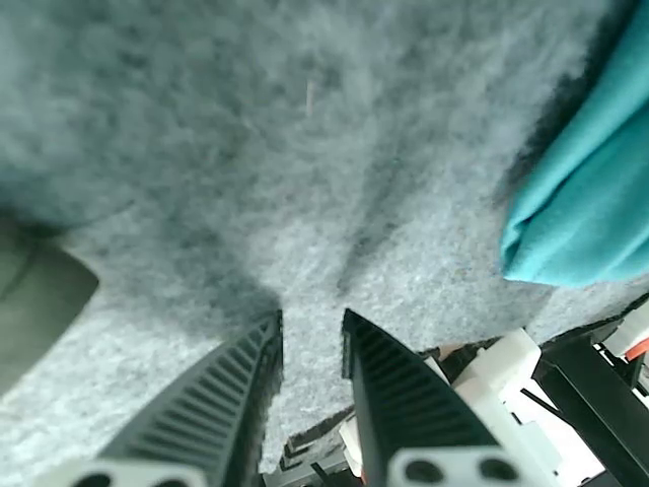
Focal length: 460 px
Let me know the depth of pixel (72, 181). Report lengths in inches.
That's 3 in.
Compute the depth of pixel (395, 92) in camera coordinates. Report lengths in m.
It's 0.08 m away.
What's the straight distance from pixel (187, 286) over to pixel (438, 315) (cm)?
Close to 10 cm.
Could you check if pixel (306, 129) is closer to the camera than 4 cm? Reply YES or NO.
NO.
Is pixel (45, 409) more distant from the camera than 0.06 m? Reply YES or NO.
YES.
